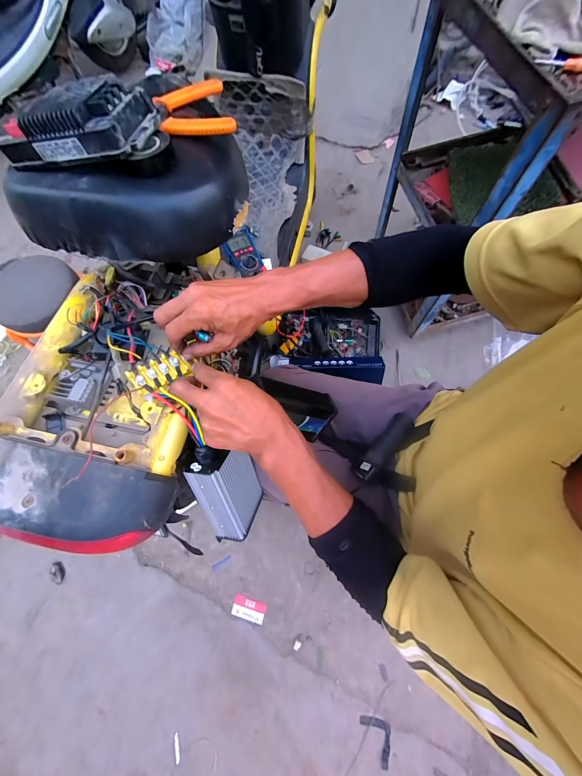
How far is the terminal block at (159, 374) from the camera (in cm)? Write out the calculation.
Edges: (132, 387), (183, 357)
Real span ≈ 7.7 cm
Span in pixels = √((183 − 132)² + (387 − 357)²) = 59 px
Focal length ≈ 280 px
Depth = focal length × real span / span in pixels = 280 × 7.7 / 59 = 36.5 cm
